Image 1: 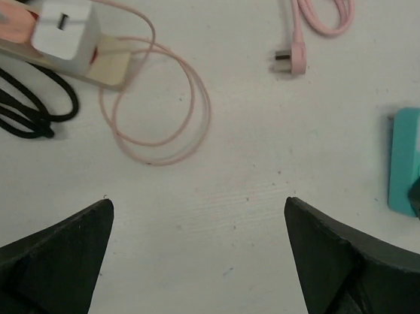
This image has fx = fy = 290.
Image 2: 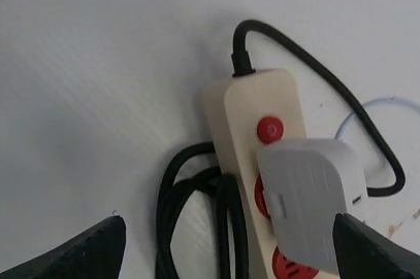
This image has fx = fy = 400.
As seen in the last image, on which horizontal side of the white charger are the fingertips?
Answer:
Left
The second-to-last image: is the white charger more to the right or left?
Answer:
Left
